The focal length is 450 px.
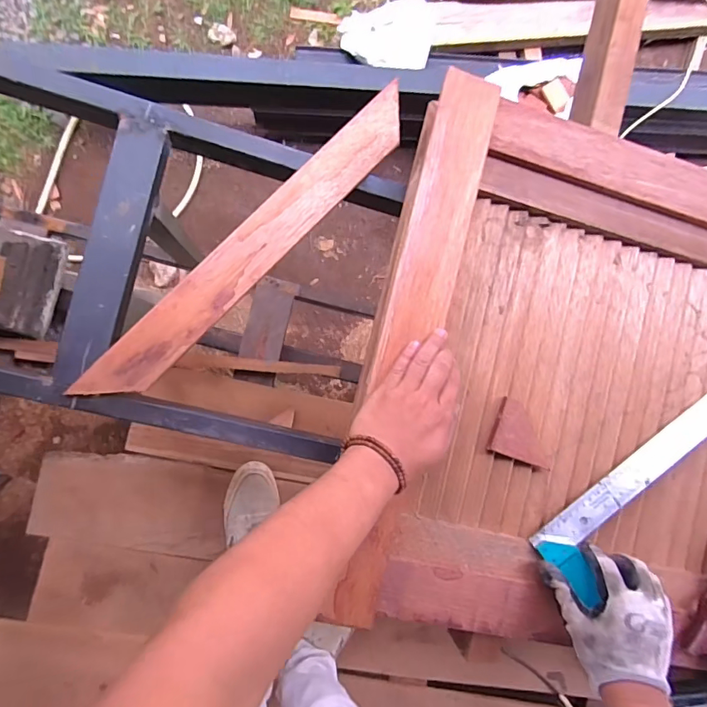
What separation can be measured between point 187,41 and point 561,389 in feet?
5.651

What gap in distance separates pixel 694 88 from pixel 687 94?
2.1 cm

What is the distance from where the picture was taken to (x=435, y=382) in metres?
0.443

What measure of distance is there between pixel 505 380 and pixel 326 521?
0.294 m

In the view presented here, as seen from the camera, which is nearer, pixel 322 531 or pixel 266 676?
pixel 266 676

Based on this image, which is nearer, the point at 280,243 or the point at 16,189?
the point at 280,243

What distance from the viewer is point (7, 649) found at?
0.874 m

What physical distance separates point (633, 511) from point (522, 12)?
160.1 cm

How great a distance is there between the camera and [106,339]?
561 millimetres

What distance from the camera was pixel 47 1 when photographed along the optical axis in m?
1.472

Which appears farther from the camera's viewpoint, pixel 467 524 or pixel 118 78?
pixel 118 78

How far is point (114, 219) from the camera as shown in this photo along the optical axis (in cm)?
56.9

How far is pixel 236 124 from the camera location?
62.47 inches

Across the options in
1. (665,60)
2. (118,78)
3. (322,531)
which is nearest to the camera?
(322,531)

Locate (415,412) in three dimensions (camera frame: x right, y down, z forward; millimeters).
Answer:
(60, 57, 433)

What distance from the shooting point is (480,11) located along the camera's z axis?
1.456 metres

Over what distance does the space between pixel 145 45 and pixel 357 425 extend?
1.726 metres

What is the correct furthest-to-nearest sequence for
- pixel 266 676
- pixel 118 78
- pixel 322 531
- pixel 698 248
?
1. pixel 118 78
2. pixel 698 248
3. pixel 322 531
4. pixel 266 676

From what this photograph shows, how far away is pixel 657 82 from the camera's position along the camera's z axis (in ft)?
4.945

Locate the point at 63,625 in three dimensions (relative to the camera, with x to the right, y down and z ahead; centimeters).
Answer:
(-57.0, 53.5, 87.9)

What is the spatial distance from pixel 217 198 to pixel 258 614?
1.618 m

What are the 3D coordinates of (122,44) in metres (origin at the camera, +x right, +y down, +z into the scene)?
(-0.790, -1.059, 1.530)

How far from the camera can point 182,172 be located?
156.5cm
